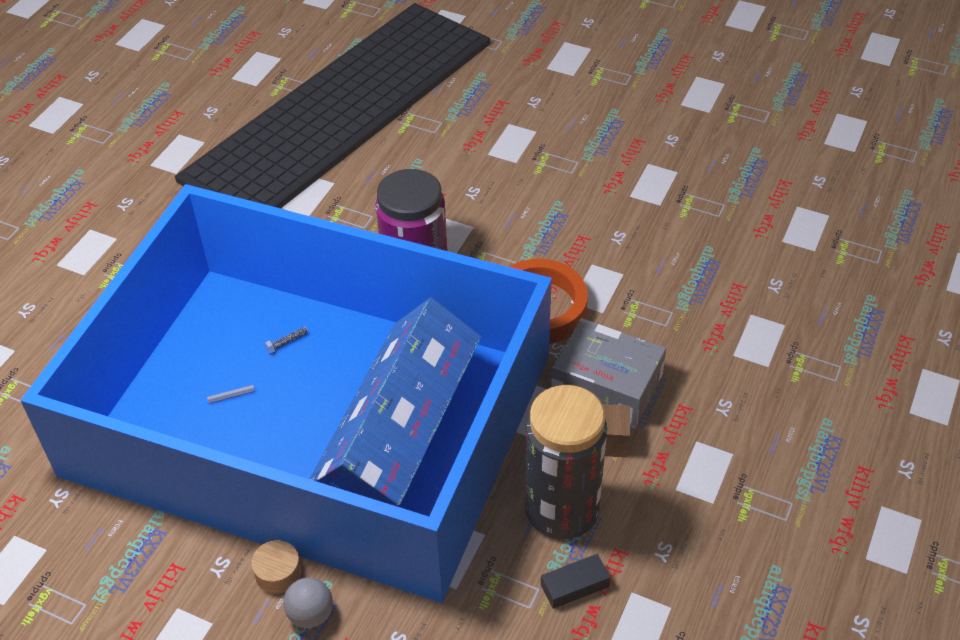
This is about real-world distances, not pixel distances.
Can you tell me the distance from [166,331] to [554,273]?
0.416m

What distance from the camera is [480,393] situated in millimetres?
1271

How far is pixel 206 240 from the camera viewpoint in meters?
1.350

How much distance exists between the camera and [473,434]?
109.4cm

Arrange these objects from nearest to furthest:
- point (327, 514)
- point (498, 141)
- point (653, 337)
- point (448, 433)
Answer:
point (327, 514), point (448, 433), point (653, 337), point (498, 141)

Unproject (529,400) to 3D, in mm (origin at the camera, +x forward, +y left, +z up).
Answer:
(1265, -50, -81)

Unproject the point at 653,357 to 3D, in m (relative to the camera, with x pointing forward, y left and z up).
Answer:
(1.245, -0.171, -0.037)

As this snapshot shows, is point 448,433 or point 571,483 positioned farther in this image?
point 448,433

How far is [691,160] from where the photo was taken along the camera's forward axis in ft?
4.923

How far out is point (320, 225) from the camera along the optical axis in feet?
4.157

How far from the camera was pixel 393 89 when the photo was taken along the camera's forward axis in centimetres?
157.6

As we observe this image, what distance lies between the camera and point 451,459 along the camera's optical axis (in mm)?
1219

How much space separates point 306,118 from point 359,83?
0.298 feet

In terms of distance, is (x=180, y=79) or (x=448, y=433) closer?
(x=448, y=433)

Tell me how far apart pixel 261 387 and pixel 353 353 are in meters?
0.101

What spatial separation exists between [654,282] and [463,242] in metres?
0.218

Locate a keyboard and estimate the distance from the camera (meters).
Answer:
[336, 109], 1.547 meters

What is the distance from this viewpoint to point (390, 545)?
3.532ft

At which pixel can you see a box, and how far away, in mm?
(398, 405), 1158 mm
